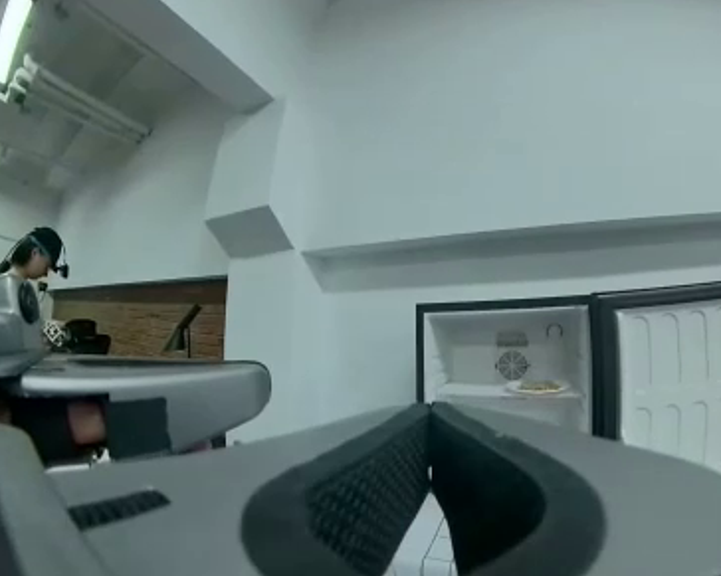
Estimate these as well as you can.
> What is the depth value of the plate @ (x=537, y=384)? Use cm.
60.7 centimetres from the camera.
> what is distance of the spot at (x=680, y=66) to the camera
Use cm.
It's roughly 50.8 centimetres from the lens.
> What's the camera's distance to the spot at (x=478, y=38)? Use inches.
The camera is 35.9 inches from the spot at (x=478, y=38).
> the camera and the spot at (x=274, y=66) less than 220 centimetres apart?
yes
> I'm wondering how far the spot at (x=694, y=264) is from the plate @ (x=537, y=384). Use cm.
Somewhere around 72.6 centimetres.
